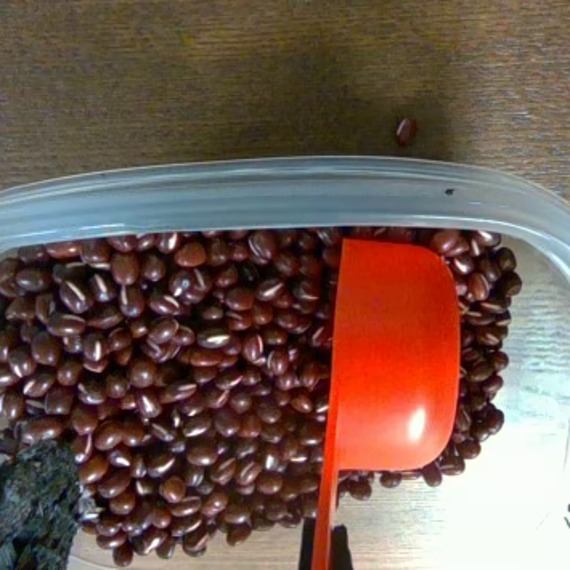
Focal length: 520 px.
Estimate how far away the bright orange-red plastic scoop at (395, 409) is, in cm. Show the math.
Physical span ≈ 2.8 cm
Edges: (329, 404), (453, 415)
Span in the image = √((453 − 329)² + (415 − 404)²) = 124 px
Distance from the camera = focal length × physical span ÷ span in the image = 520 × 2.8 ÷ 124 = 11.7 cm
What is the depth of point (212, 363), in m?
0.128
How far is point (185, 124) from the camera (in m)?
0.162
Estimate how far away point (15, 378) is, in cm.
12.1
